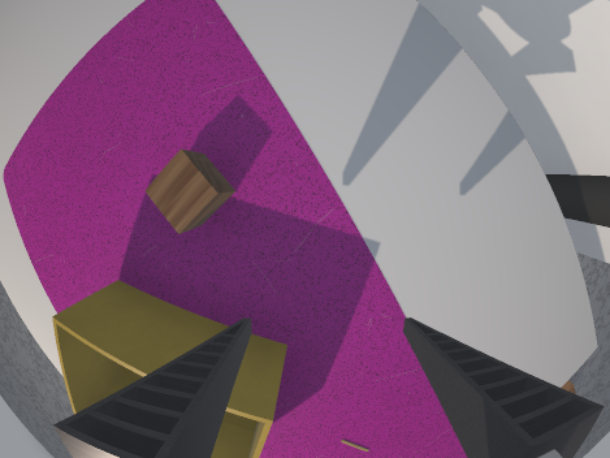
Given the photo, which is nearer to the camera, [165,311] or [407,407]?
[165,311]

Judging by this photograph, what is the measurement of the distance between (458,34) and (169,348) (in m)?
0.508

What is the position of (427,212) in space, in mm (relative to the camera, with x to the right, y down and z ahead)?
(90, -12, 194)

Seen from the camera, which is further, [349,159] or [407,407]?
[407,407]

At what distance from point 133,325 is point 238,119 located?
0.549ft

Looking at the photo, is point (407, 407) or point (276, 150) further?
point (407, 407)

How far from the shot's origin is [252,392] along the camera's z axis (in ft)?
0.498

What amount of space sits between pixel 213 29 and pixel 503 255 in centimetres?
30.1

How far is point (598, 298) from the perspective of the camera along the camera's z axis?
105.8 centimetres

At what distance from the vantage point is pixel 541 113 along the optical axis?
27.2 centimetres

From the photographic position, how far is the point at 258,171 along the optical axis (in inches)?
7.68

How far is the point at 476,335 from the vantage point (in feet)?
0.684

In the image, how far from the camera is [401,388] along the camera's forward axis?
22.0 cm

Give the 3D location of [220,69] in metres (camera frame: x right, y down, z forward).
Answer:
(-0.065, -0.120, 0.184)

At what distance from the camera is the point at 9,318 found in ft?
4.350

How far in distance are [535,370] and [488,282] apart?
0.505 ft

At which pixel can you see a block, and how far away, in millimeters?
(189,190), 162 millimeters

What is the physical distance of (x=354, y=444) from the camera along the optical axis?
234 mm

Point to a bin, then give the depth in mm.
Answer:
[154,342], 162 mm
